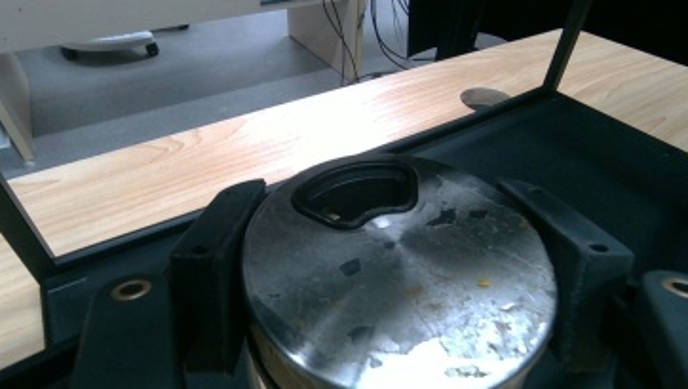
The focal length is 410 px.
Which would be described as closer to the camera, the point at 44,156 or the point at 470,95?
the point at 470,95

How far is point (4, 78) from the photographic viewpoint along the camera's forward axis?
4.184 ft

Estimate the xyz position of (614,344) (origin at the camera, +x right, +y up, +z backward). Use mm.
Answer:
(45, -25, -70)

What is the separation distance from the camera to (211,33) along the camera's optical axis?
7.208ft

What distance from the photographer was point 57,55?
6.193 feet

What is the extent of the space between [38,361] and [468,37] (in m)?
1.436

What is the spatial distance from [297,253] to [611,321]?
5.5 cm

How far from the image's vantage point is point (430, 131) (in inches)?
11.60

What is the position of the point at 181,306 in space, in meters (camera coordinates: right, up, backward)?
(-0.028, -0.019, -0.071)

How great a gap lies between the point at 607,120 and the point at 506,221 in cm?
30.1

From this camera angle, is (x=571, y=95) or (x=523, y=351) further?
(x=571, y=95)

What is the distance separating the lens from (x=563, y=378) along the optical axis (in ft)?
0.568

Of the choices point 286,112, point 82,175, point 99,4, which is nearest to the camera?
point 82,175

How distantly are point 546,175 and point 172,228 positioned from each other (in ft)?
0.766

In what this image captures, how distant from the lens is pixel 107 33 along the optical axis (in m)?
1.269

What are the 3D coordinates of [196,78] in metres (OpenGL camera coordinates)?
(-0.639, 0.504, -1.767)

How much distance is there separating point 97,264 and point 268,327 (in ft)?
0.620

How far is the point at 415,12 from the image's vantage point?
4.294 ft

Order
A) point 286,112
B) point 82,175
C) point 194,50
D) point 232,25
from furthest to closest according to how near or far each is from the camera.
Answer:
1. point 232,25
2. point 194,50
3. point 286,112
4. point 82,175

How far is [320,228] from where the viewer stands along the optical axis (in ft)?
0.271

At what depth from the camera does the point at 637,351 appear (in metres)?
0.064

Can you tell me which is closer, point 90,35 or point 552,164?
point 552,164
